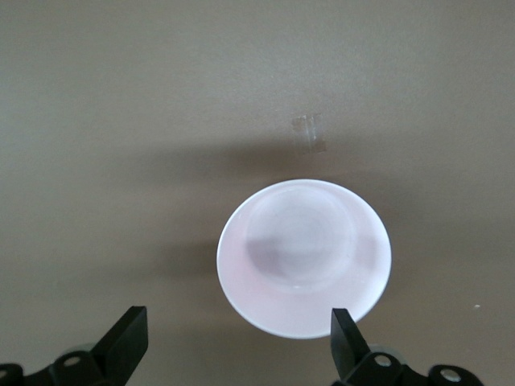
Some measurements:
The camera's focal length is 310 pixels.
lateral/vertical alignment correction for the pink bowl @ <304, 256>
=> Shift 4.8 centimetres right and 0.4 centimetres up.
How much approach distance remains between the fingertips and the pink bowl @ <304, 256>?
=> It's 9.9 centimetres.
